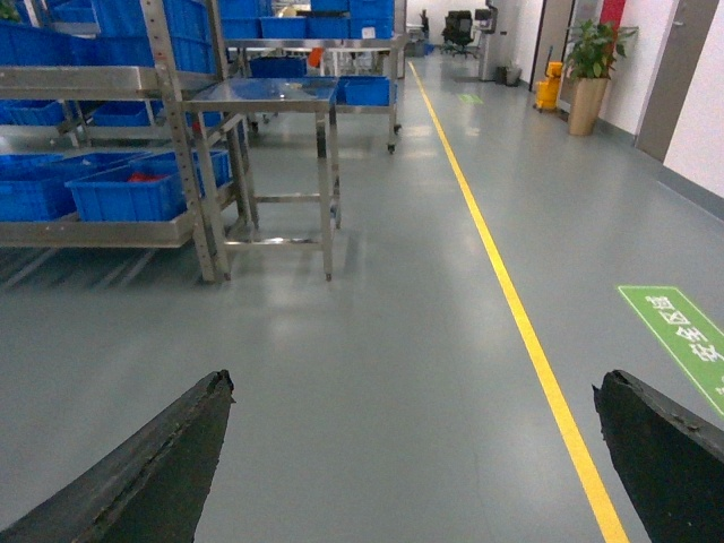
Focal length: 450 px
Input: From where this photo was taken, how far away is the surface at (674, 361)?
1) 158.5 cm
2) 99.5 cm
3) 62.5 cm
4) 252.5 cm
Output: 1) 158.5 cm
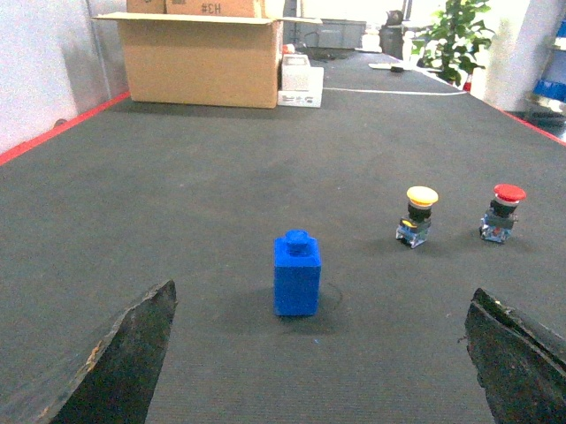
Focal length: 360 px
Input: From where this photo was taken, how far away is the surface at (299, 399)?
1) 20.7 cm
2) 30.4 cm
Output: 2) 30.4 cm
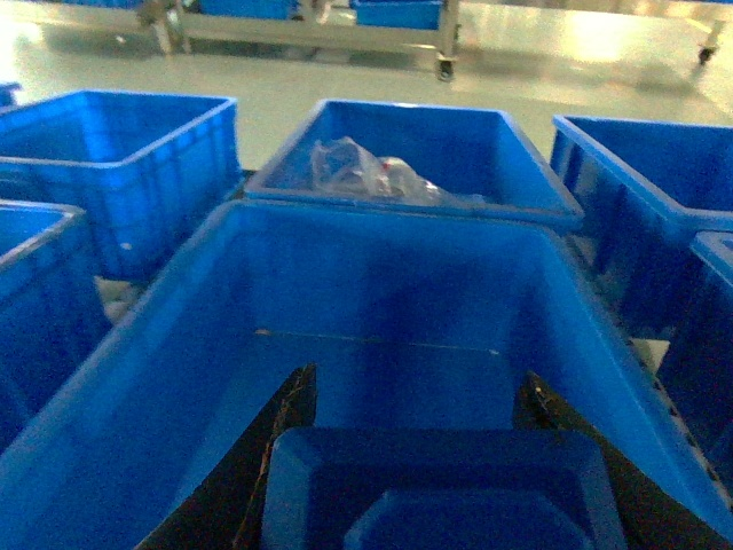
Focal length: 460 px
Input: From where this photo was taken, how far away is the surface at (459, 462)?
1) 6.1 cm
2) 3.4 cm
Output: 1) 6.1 cm
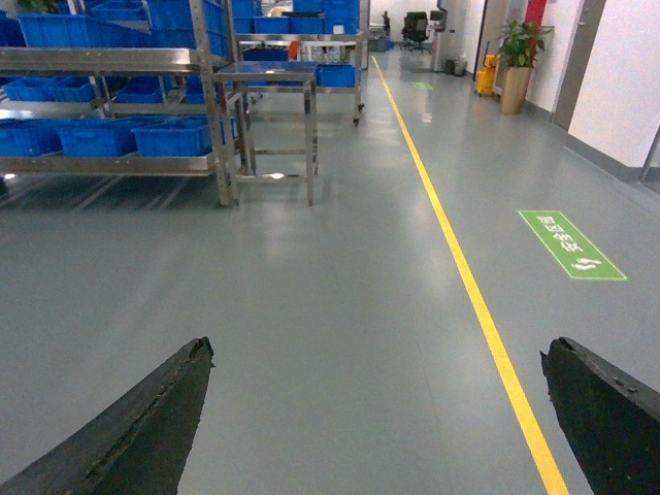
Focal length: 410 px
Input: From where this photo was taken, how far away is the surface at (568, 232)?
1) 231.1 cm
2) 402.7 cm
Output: 1) 231.1 cm
